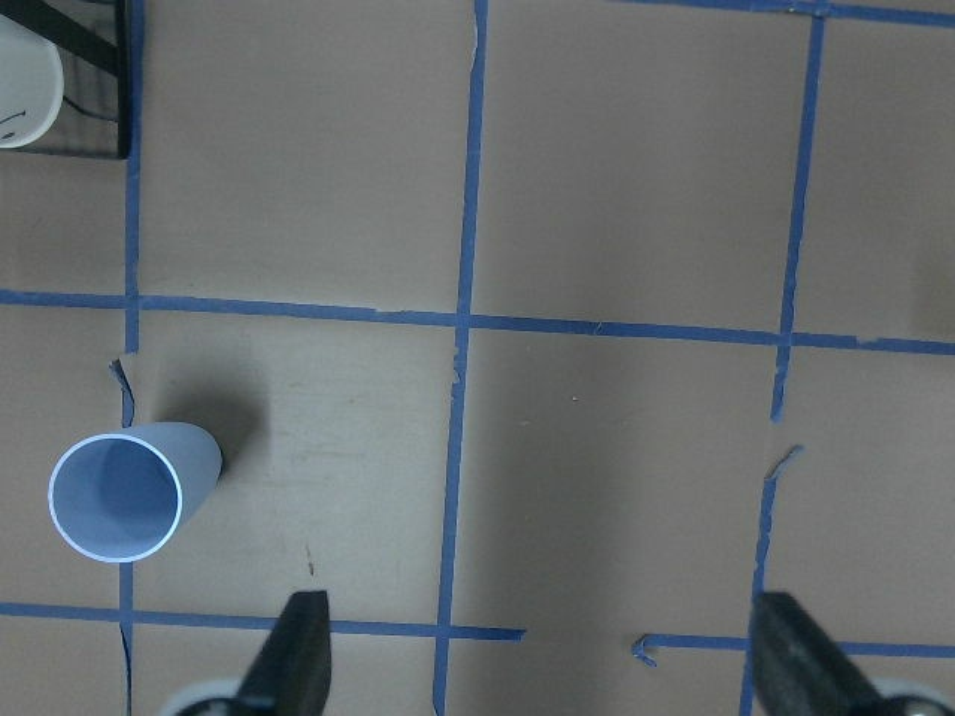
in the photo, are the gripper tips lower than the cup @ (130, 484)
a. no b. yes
b.
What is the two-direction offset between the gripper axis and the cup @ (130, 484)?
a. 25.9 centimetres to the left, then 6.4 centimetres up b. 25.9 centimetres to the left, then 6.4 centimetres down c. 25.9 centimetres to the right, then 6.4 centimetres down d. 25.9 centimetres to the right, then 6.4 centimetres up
b.
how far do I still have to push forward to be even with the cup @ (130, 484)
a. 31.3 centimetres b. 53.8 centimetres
a.
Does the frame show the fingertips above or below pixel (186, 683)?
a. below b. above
b.
